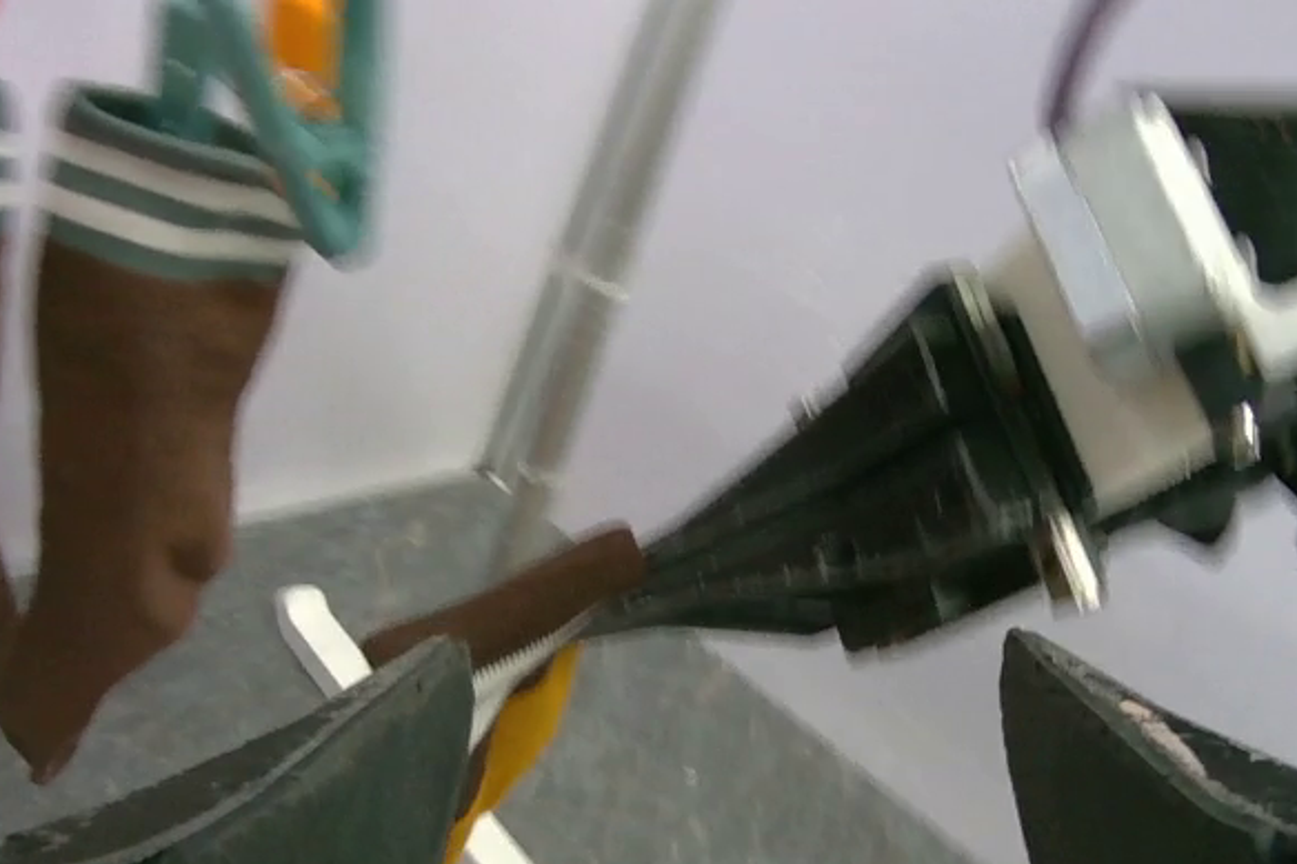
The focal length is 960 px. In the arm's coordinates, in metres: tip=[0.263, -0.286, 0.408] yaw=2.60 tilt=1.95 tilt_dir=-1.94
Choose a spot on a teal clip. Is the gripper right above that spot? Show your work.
Teal clip: pixel (320, 154)
Going straight down, the gripper lands: below the image
Error right in the image ≈ -0.099 m
Error up in the image ≈ 0.072 m
Image right, in the arm's axes = (cos(yaw), sin(yaw)) = (cos(2.60), sin(2.60)) = (-0.857, 0.516)
Image up, in the arm's axes = (-sin(yaw), cos(yaw)) = (-0.516, -0.857)
Move = error right · image right + error up · image up = -0.099 · (-0.857, 0.516) + 0.072 · (-0.516, -0.857) = (0.048, -0.113) m
New position = tip + move = (0.263, -0.286) + (0.048, -0.113) = (0.311, -0.399) m
Length of the move = √(0.048² + (-0.113)²) = 0.123 m
Lined up (within 0.02 m)? 0.123 ≥ 0.02, so no
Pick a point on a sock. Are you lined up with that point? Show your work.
Sock: pixel (172, 238)
Going straight down, the gripper lands: below the image
Error right in the image ≈ -0.173 m
Error up in the image ≈ 0.178 m
Image right, in the arm's axes = (cos(yaw), sin(yaw)) = (cos(2.60), sin(2.60)) = (-0.857, 0.516)
Image up, in the arm's axes = (-sin(yaw), cos(yaw)) = (-0.516, -0.857)
Move = error right · image right + error up · image up = -0.173 · (-0.857, 0.516) + 0.178 · (-0.516, -0.857) = (0.056, -0.242) m
New position = tip + move = (0.263, -0.286) + (0.056, -0.242) = (0.319, -0.528) m
Length of the move = √(0.056² + (-0.242)²) = 0.248 m
Lined up (within 0.02 m)? 0.248 ≥ 0.02, so no
